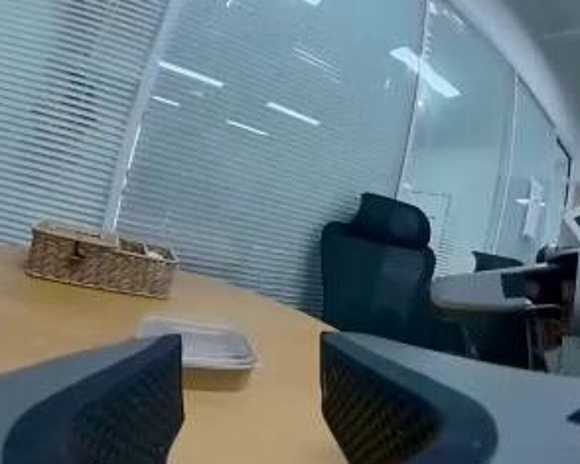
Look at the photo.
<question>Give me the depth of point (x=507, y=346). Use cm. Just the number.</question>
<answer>22.6</answer>
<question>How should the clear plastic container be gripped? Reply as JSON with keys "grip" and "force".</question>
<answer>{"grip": "by two opposite sides", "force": "gentle"}</answer>
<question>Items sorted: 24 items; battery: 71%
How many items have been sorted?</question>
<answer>24 items</answer>
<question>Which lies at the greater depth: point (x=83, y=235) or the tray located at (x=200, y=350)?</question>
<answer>point (x=83, y=235)</answer>
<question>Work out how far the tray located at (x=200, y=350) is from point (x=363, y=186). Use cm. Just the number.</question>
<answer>102.5</answer>
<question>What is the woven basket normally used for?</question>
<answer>Storing small items</answer>
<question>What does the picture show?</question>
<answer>A gripper's two fingers reach over a wooden table holding a clear plastic container and a woven basket, with dark office chairs and glass walls with blinds behind.</answer>
